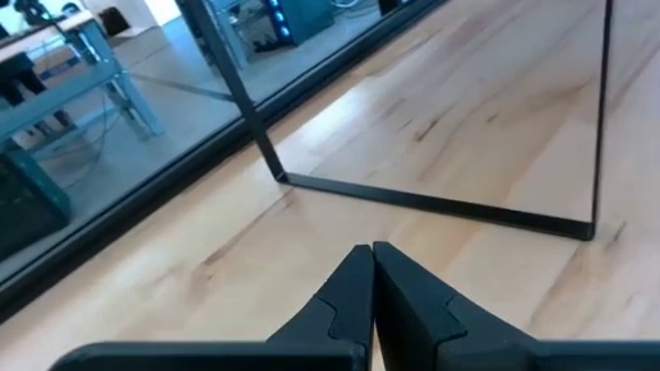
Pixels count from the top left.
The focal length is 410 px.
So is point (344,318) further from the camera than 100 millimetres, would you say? No
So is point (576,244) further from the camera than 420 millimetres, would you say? No
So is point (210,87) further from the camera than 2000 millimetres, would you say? Yes
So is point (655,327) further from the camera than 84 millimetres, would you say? Yes
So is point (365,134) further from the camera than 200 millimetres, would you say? Yes
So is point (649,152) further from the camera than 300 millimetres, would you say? No
